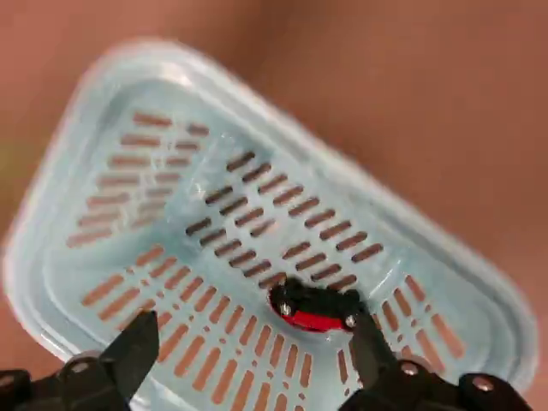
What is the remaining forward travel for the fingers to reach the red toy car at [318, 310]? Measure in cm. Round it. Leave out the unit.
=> 21
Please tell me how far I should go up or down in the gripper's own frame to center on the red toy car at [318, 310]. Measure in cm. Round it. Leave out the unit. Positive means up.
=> -9
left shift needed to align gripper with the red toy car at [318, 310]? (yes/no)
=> No.
